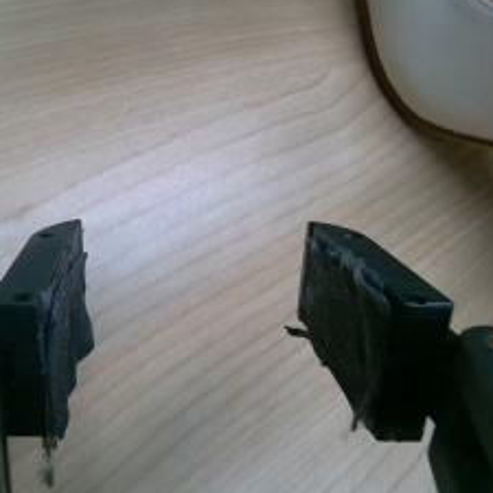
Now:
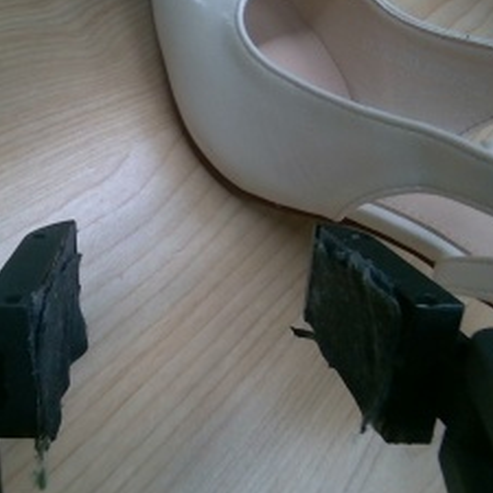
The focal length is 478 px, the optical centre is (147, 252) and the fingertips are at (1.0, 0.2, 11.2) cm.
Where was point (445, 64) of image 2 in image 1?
out of view
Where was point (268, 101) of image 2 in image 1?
[479, 33]
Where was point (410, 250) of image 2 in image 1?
out of view
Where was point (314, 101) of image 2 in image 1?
out of view
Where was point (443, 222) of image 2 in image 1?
out of view
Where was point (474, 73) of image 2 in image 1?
out of view
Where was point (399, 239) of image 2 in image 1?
out of view
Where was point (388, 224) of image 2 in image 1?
out of view
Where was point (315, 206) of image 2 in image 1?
out of view
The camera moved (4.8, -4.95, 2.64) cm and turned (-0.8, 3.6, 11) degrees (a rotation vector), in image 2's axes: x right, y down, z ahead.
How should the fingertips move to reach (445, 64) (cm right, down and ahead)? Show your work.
Match in image 1: out of view, so can't triangulate
Estimated depth ≈ 15.0 cm
Right of the camera ≈ 9.5 cm
Down from the camera ≈ -6.0 cm
Offset = (right, down, depth) - fingertips = (9.5, -6.0, 15.0) - (1.0, 0.2, 11.2) = (8.5, -6.2, 3.8) cm
Would the fingertips close on that exact spot? no
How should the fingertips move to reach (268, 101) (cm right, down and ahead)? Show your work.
Match in image 1: (479, 33)
Lens distortion: small
Without the rotation = (479, 33) rotated by (0.8, -3.6, -11) degrees = (392, -22)
Shift in x = 392 - 268 = 124 px
Pixels from centre = 392 - 147 = 245 px
Depth = (focal length · move right - pixels from centre · move ahead) / shift = (478 · 4.8 - 245 · 2.64) / 124 = (2294.4 - 646.8) / 124 = 1647.6 / 124 = 13.3 cm
Right of the camera = (x - centre x) · depth / focal length = (268 - 147) · 13.3 / 478 = 3.4 cm
Down from the camera = (y - centre y) · depth / focal length = (101 - 252) · 13.3 / 478 = -4.2 cm
Offset = (right, down, depth) - fingertips = (3.4, -4.2, 13.3) - (1.0, 0.2, 11.2) = (2.4, -4.4, 2.1) cm
Would the fingertips close on that exact spot? no
